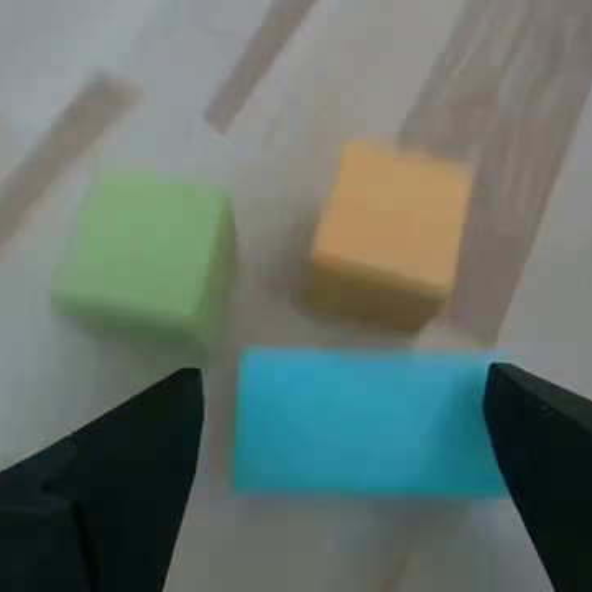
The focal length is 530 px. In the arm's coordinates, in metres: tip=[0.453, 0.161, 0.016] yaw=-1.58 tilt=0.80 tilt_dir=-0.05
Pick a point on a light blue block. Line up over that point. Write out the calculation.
Light blue block: pixel (362, 423)
Where the gripper would land: (347, 391)
Offset right in the image ≈ 0.002 m
Offset up in the image ≈ -0.007 m
Image right, in the arm's axes = (cos(yaw), sin(yaw)) = (cos(-1.58), sin(-1.58)) = (-0.009, -1.000)
Image up, in the arm's axes = (-sin(yaw), cos(yaw)) = (1.000, -0.009)
Move = offset right × image right + offset up × image up = 0.002 × (-0.009, -1.000) + (-0.007) × (1.000, -0.009) = (-0.007, -0.002) m
New position = tip + move = (0.453, 0.161) + (-0.007, -0.002) = (0.446, 0.159) m
Length of the move = √((-0.007)² + (-0.002)²) = 0.007 m
Lined up before the move (within 0.02 m)? 0.007 < 0.02, so yes
